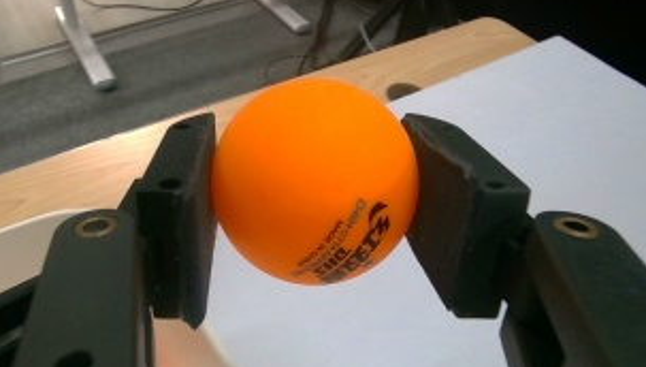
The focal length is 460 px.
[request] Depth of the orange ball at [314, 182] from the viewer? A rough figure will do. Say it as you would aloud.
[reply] nine centimetres
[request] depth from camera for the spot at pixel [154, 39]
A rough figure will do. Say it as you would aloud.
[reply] one hundred seventy centimetres
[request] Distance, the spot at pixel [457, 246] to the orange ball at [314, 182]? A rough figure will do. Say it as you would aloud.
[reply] three centimetres
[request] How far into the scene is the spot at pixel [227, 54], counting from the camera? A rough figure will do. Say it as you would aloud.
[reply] one hundred seventy centimetres
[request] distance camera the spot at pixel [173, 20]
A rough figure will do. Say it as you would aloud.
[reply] one hundred eighty-one centimetres
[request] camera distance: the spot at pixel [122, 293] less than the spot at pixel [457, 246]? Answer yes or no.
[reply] yes
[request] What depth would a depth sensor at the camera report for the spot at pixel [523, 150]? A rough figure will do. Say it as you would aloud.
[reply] forty-seven centimetres
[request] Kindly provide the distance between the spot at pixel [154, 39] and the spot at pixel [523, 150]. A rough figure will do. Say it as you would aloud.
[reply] one hundred fifty-seven centimetres
